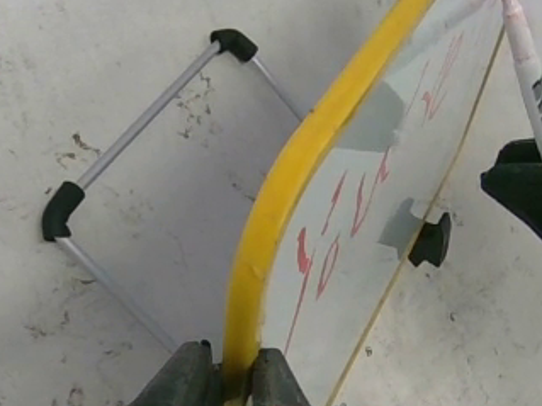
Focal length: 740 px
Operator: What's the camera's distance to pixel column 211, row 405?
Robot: about 11.7 cm
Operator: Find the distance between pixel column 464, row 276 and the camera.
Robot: about 46.7 cm
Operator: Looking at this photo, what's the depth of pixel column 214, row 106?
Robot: about 37.7 cm
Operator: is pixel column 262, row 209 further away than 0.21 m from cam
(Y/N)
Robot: N
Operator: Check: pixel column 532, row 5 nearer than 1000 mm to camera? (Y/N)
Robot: Y
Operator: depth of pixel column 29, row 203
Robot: about 30.2 cm
